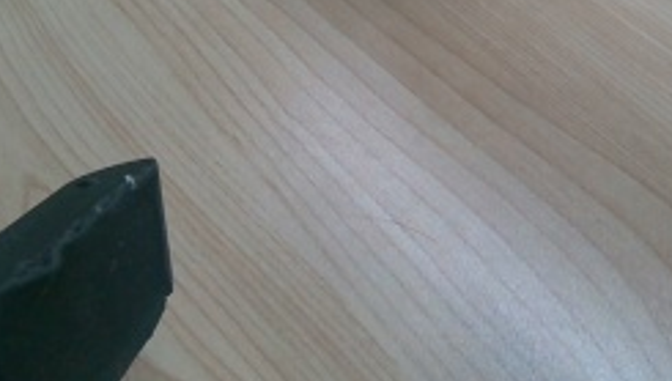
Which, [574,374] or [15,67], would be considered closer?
[574,374]

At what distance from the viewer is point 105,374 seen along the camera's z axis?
0.08 m

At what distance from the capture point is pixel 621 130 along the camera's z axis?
0.17 m

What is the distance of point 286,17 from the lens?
220 millimetres

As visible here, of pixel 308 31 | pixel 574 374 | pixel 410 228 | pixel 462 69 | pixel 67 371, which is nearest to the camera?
pixel 67 371

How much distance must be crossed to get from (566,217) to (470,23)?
81 millimetres

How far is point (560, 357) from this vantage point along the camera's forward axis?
0.14 m

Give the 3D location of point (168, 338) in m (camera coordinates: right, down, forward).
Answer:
(-0.042, 0.038, 0.162)

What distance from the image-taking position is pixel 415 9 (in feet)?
0.69

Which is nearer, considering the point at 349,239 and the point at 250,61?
the point at 349,239

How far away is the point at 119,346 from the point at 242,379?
79 millimetres

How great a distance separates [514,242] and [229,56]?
0.12m

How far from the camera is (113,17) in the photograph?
0.768 feet

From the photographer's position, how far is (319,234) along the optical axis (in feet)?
0.56

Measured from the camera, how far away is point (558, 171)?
16.7cm

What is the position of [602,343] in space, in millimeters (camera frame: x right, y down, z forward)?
(65, 37, 142)

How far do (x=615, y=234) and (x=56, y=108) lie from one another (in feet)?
0.60

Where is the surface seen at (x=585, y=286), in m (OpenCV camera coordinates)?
(0.064, 0.025, 0.149)

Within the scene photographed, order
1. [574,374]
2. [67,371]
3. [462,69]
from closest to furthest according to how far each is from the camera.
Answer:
[67,371], [574,374], [462,69]

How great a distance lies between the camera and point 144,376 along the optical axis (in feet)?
0.52

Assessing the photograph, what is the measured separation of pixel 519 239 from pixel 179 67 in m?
0.13

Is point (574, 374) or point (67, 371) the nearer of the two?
point (67, 371)

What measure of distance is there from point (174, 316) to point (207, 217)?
0.097 ft
